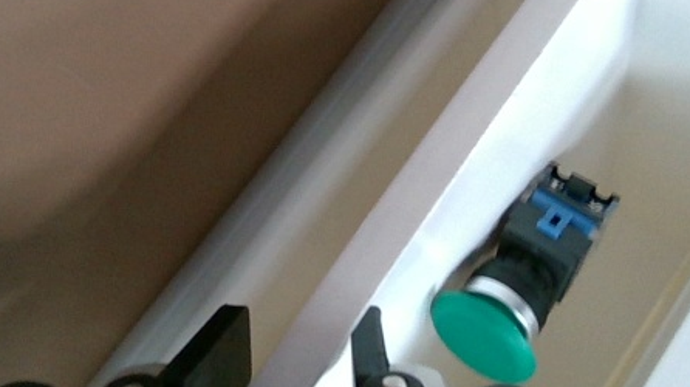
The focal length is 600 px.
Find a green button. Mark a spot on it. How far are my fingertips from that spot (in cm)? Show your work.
Where the fingertips would meet: pixel (295, 337), depth ≈ 16.4 cm
Green button: pixel (480, 332), depth ≈ 21.4 cm
Ahead = object depth - fingertip depth = 21.4 - 16.4 = 5.0 cm
Right of the fingertips ≈ 6.3 cm
Down from the fingertips ≈ 1.7 cm
Total distance = √(ahead² + right² + down²) = √(5.0² + 6.3² + 1.7²) = 8.2 cm
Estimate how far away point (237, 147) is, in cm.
22.3
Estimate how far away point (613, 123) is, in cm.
27.0
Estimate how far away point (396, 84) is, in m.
0.243
